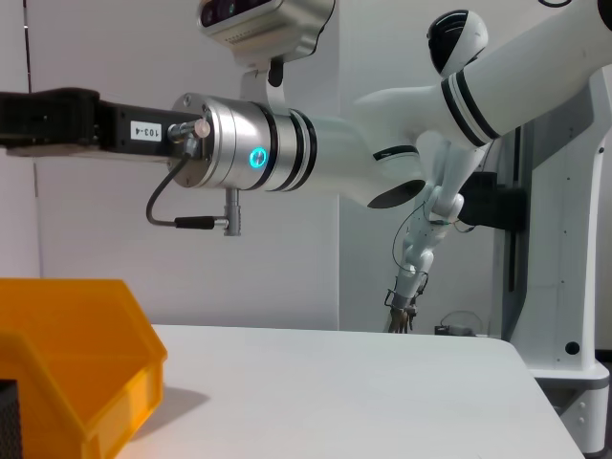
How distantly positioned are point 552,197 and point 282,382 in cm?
151.1

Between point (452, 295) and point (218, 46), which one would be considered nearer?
point (218, 46)

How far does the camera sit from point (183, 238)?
767mm

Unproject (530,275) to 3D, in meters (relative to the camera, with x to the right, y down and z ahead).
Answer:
(0.736, 0.141, 1.876)

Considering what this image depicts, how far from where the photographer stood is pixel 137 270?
77.6 cm

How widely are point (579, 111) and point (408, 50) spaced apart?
1.030 m

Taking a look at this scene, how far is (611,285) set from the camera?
106.07 inches

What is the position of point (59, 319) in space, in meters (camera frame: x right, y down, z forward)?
(-0.188, 0.069, 0.461)

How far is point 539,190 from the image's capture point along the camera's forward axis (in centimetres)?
182.1

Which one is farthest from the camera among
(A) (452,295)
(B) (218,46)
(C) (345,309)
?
(C) (345,309)

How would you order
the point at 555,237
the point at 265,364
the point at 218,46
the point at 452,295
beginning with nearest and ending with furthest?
the point at 265,364 → the point at 218,46 → the point at 555,237 → the point at 452,295

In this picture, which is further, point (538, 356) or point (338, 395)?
point (538, 356)

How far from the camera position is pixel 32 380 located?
334 millimetres

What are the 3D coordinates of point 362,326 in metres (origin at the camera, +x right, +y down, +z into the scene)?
(0.307, 0.462, 2.838)

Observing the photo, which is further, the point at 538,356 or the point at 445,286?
the point at 445,286

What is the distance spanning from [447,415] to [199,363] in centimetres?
25.9

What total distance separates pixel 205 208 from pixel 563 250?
1440mm

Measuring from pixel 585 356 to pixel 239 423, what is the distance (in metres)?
1.718

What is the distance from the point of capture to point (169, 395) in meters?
0.535

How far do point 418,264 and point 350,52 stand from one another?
125.1 cm

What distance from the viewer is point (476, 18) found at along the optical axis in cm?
191.0

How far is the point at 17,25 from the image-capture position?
0.739m

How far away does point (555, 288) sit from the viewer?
1.864 metres
